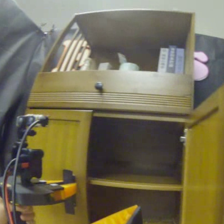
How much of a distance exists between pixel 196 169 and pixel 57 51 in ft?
2.270

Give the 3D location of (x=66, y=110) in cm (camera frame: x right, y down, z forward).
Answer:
(-14.4, -0.9, 55.1)

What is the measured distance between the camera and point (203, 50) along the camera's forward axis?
1.036 m

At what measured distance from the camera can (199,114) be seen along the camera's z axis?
1.141ft

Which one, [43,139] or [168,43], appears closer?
[43,139]

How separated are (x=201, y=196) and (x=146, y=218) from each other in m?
0.648

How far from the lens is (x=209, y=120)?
28.3 centimetres

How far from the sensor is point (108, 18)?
0.776 meters

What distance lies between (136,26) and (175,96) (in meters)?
0.547

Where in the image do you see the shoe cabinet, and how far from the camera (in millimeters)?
(113, 95), 527 millimeters

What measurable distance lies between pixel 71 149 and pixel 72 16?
0.682 metres

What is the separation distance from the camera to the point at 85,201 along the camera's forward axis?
1.558 feet

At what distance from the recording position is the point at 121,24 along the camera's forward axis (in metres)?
0.812

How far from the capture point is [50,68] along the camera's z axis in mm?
656

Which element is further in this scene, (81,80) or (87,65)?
(87,65)

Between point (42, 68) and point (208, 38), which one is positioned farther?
point (208, 38)

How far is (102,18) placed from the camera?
2.553ft

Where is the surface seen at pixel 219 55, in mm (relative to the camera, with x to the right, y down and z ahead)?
(672, -463, 1000)
